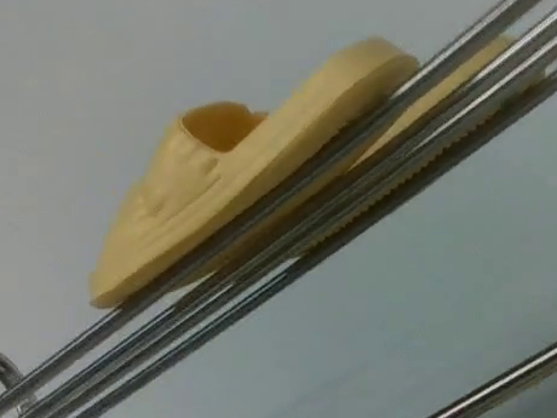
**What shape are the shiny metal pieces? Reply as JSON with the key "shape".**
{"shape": "long, thin, straight rods"}

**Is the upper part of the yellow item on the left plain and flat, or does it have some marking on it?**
It has a raised, molded design in the same yellow color.

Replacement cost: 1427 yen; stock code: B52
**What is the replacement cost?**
1427 yen

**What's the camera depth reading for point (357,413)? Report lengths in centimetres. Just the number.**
82.9

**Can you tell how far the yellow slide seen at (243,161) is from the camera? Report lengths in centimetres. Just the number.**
46.9

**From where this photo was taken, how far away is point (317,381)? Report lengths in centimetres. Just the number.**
84.6

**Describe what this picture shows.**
Yellow slip-on slides are resting on a rack of metal bars in front of a plain pale background.

